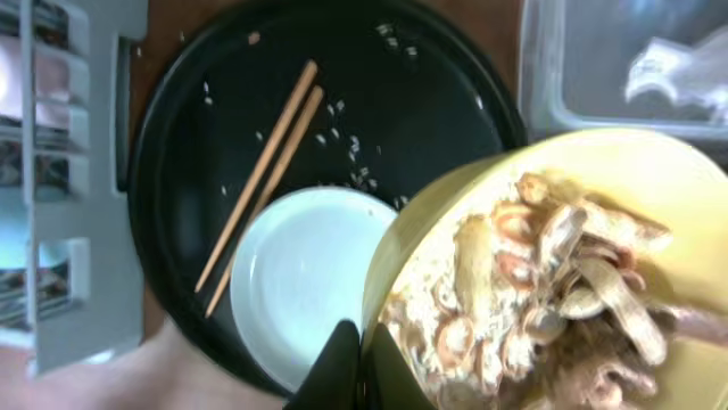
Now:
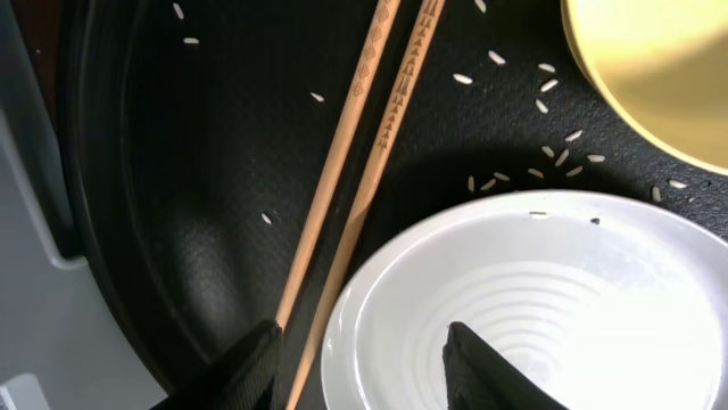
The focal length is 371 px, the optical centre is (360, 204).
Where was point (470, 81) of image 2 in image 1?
[324, 141]
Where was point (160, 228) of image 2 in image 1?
[169, 190]
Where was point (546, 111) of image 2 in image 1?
[354, 159]
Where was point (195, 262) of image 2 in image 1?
[182, 211]
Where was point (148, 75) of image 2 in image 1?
[183, 113]
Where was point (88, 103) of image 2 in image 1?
[152, 121]
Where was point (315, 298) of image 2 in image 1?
[239, 238]
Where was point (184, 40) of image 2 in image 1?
[205, 100]
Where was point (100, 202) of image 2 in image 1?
[142, 169]
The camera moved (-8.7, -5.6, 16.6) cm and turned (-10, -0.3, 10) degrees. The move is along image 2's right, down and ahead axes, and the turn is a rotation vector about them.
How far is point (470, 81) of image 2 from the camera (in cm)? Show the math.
In image 1: (324, 141)
Lens distortion: small
Without the rotation = (324, 141) rotated by (10, 0.3, -10) degrees = (308, 80)
Disparity in x = 308 - 470 = -162 px
Pixels from centre = 308 - 360 = -52 px
Depth = (focal length · move right - pixels from centre · move ahead) / disparity = (371 · (-8.7) - (-52) · 16.6) / (-162) = (-3227.7 - (-863.2)) / (-162) = -2364.5 / (-162) = 14.6 cm
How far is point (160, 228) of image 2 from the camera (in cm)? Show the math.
In image 1: (169, 190)
Lens distortion: small
Without the rotation = (169, 190) rotated by (10, 0.3, -10) degrees = (164, 159)
Disparity in y = 159 - 228 = -69 px
Pixels from centre = 159 - 204 = -45 px
Depth = (focal length · move down - pixels from centre · move ahead) / disparity = (371 · (-5.6) - (-45) · 16.6) / (-69) = (-2077.6 - (-747)) / (-69) = -1330.6 / (-69) = 19.3 cm
